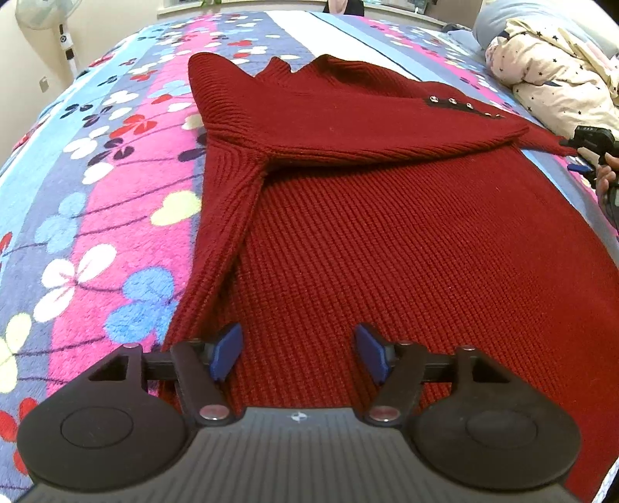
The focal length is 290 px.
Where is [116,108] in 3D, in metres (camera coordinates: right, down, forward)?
(-0.291, -0.237, 0.337)

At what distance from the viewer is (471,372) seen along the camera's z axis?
2.83 inches

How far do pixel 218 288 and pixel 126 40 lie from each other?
1.104 m

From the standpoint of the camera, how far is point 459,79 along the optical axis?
56.4 centimetres

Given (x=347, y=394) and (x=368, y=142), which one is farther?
(x=368, y=142)

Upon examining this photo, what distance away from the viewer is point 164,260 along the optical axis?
18.7 cm

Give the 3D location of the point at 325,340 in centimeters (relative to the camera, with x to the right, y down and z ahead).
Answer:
(1.3, 4.5, 15.4)

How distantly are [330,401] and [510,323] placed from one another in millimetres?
142

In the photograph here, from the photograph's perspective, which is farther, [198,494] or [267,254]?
[267,254]

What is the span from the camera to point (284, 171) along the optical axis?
0.229 m

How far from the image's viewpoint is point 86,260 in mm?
181

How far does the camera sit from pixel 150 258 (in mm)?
188

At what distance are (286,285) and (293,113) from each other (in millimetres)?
187

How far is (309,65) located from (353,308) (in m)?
0.387

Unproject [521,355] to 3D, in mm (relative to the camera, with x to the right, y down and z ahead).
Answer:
(154, 67, 149)

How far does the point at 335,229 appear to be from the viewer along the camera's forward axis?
0.653 ft

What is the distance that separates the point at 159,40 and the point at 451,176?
3.054 feet

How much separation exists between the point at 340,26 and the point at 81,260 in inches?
42.15

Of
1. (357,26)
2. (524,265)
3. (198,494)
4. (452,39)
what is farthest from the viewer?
(452,39)

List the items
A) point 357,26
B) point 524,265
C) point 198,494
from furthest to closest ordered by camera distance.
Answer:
point 357,26 > point 524,265 > point 198,494

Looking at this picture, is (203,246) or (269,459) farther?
(203,246)

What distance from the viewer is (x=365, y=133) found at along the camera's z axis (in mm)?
258

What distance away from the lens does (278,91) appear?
0.293 m
